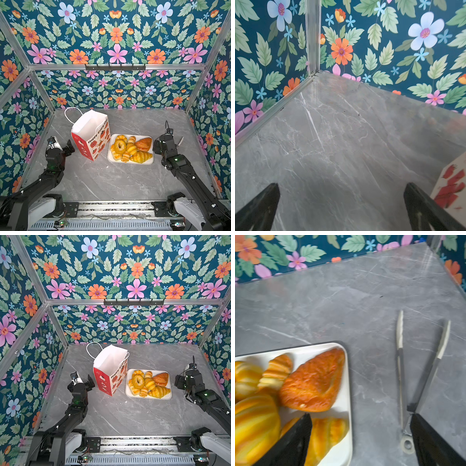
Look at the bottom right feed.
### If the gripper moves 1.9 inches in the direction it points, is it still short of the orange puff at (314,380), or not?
Yes.

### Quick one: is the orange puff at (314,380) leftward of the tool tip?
Yes.

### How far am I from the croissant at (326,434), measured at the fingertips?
Around 14.5 centimetres.

